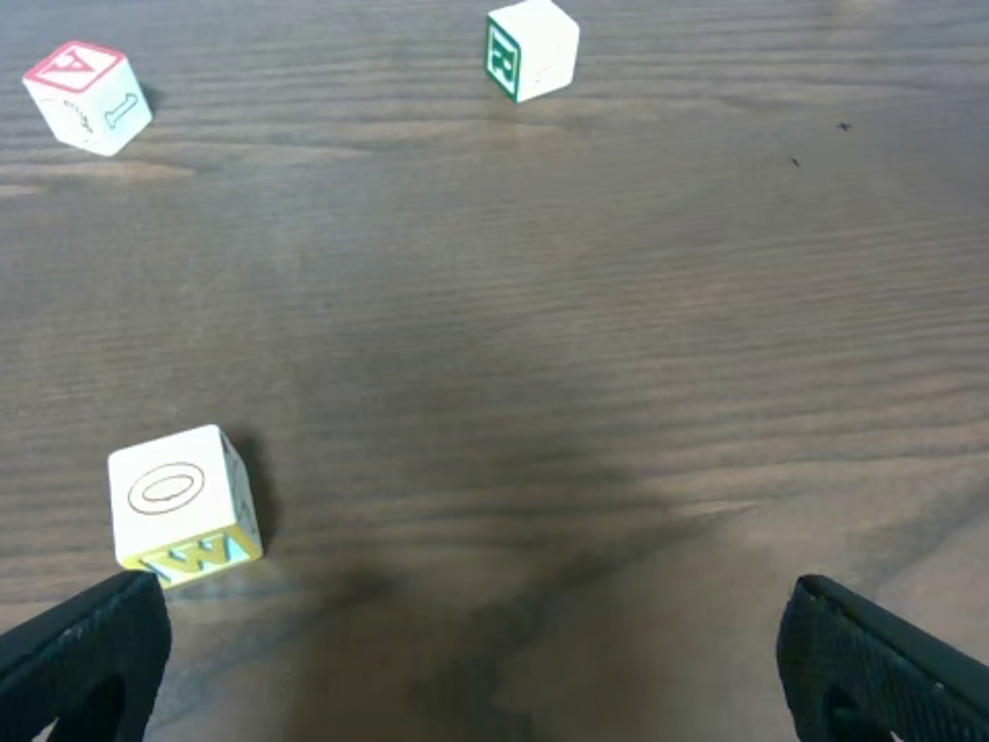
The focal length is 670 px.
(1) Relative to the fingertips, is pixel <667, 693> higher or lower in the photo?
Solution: Lower.
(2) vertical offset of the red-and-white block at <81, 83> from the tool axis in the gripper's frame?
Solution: 6.0 centimeters up.
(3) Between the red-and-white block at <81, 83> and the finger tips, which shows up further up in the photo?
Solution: The red-and-white block at <81, 83>.
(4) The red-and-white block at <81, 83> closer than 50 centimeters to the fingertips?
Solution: Yes.
